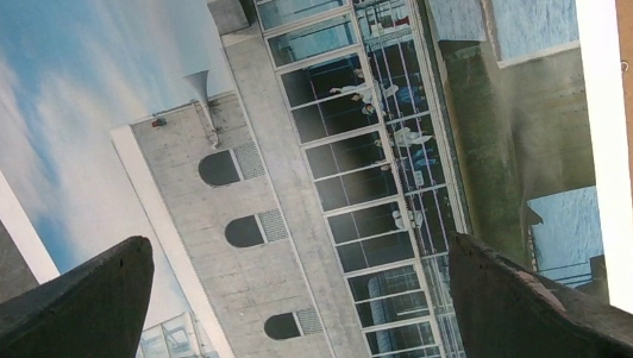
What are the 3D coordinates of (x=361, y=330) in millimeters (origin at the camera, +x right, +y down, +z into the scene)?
(24, 81, 275)

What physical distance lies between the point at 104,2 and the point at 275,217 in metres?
0.122

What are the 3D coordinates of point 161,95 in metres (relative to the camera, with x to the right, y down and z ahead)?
(-0.070, -0.037, 0.230)

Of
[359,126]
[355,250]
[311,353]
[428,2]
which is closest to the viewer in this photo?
[428,2]

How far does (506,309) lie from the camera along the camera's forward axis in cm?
10.6

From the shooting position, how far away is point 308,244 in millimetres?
256

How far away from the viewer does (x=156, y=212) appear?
253 millimetres

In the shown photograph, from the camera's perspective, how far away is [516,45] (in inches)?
8.45

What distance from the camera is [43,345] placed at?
8.4 cm

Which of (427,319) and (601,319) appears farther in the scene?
(427,319)

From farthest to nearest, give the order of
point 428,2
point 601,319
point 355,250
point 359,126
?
point 355,250 > point 359,126 > point 428,2 > point 601,319

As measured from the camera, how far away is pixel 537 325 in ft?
0.303

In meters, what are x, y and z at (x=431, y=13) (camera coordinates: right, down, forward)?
(0.047, -0.068, 0.211)

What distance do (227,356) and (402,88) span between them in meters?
0.175

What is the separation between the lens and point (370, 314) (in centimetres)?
27.1

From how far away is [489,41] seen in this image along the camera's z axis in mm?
214

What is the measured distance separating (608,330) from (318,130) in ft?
0.543

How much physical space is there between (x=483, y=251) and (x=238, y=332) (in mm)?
188

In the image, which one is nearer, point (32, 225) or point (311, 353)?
point (32, 225)

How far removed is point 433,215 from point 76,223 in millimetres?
178

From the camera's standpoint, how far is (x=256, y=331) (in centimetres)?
27.8

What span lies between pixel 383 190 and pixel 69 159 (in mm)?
151

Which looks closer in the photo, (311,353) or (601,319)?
(601,319)
